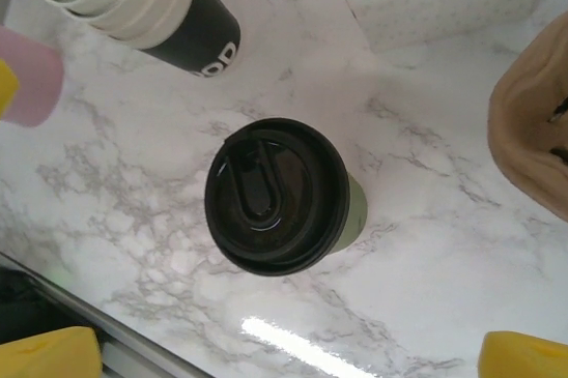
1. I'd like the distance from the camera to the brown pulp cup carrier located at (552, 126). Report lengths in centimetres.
24.3 centimetres
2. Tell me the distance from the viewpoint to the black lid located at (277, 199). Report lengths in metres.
0.213 metres
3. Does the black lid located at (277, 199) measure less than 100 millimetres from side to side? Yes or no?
Yes
